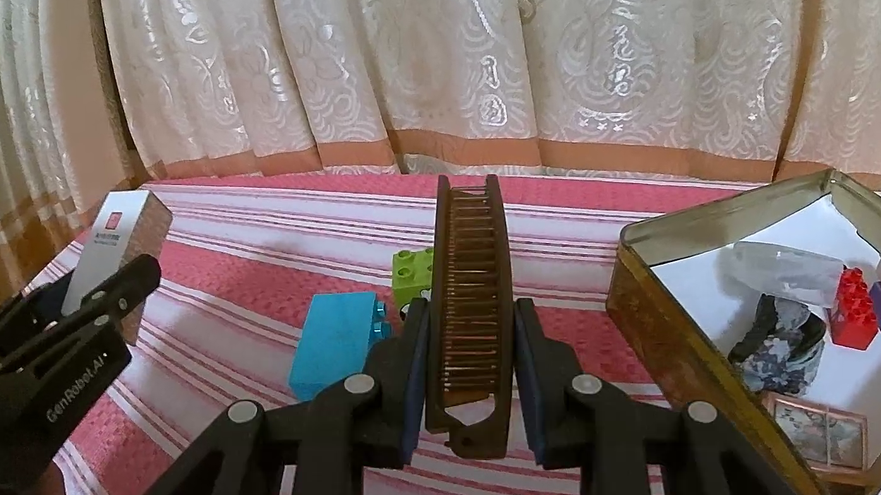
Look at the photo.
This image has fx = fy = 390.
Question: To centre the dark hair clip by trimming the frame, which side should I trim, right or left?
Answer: left

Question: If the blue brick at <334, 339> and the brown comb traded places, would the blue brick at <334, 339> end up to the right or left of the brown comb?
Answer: right

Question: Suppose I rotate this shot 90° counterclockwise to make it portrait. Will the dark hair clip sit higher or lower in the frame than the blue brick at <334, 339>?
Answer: higher

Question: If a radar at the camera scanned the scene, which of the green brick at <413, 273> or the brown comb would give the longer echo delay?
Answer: the green brick

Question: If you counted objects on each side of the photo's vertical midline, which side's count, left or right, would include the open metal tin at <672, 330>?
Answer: right

